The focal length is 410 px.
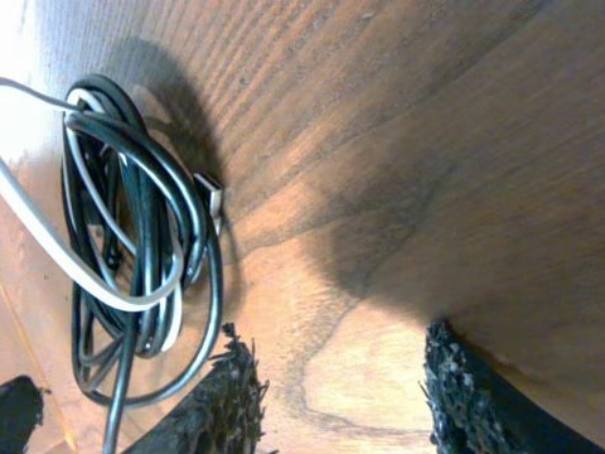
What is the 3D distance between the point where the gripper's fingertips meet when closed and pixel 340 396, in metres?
0.037

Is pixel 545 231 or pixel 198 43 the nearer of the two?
pixel 545 231

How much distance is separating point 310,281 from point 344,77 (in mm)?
58

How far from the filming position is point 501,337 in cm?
7.9

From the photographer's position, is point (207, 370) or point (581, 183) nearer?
point (581, 183)

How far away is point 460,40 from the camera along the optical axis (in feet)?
0.221

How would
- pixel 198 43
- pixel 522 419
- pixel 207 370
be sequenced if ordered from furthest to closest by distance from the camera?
pixel 207 370 > pixel 198 43 > pixel 522 419

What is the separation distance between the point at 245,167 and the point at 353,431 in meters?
0.089

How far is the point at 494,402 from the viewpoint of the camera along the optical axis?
0.062 m

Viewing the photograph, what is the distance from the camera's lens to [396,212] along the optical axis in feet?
0.291

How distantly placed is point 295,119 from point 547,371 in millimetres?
78

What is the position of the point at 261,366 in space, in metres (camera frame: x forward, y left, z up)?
(0.158, 0.015, -0.053)

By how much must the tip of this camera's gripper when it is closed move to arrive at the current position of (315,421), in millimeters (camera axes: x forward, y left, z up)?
(47, 2, -33)

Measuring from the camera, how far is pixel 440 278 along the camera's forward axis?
8.6 cm

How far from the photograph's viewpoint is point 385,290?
0.099m

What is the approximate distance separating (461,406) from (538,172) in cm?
4.1

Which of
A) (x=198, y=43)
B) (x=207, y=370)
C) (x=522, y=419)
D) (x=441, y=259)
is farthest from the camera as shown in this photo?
(x=207, y=370)

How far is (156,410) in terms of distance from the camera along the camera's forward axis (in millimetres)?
296

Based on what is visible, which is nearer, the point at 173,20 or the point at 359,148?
the point at 359,148

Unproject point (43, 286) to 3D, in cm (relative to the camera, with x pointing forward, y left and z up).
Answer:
(48.7, 29.5, -6.8)

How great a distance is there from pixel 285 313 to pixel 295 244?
2.8 centimetres

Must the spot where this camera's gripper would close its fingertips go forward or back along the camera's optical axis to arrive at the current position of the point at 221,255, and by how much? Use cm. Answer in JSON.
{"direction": "forward", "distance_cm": 5.0}

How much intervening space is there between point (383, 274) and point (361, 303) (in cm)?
1.3

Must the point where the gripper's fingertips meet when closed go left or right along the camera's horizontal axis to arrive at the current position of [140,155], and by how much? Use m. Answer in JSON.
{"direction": "left", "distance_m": 0.056}

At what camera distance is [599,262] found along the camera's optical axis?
0.062 m

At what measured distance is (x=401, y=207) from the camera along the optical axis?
87 millimetres

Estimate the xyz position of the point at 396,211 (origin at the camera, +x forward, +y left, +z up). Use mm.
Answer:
(89, -21, 3)
